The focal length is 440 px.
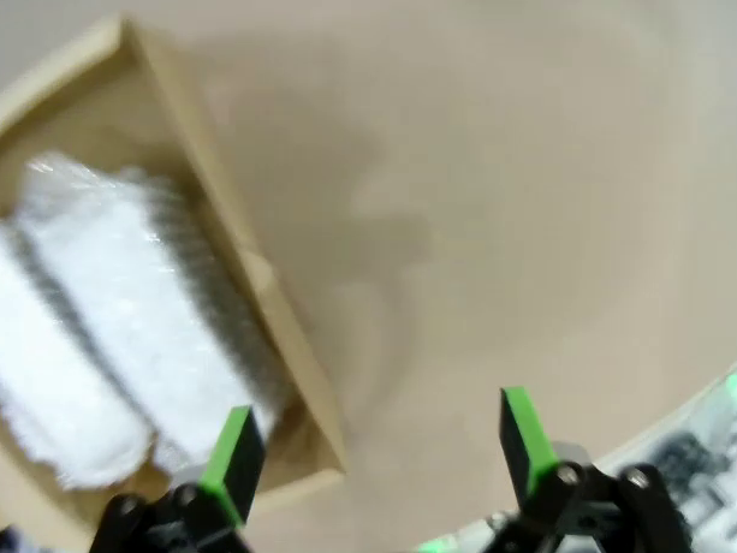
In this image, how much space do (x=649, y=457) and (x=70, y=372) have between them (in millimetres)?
858

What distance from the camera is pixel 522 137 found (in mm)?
256

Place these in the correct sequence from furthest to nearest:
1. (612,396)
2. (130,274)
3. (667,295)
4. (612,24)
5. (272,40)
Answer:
(612,396) → (667,295) → (612,24) → (272,40) → (130,274)

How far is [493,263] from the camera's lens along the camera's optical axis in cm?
28.5

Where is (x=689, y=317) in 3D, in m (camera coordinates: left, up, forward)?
(-0.313, -0.039, 0.345)

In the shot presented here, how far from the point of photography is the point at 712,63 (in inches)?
10.02

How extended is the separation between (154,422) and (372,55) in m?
0.231

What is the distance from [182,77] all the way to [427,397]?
265 millimetres

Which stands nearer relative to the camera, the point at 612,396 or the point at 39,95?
the point at 39,95

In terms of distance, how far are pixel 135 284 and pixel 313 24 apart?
165mm

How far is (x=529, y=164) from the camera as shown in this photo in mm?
264

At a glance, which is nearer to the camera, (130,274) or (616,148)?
(130,274)

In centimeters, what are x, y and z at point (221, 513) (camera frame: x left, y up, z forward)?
(3.7, -6.0, 9.5)

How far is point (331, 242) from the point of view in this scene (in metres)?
0.260

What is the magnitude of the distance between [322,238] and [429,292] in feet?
0.258

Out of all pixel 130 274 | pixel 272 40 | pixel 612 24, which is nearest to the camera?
pixel 130 274

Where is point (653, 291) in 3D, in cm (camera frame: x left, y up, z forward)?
(-24.6, -1.2, 32.2)

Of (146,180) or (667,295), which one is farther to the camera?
(667,295)

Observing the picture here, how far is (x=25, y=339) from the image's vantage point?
0.537 ft

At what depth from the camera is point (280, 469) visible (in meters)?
0.225

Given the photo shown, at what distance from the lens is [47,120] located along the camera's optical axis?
19.2cm

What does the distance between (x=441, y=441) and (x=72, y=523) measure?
0.921ft

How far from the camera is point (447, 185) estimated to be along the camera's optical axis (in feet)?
0.853
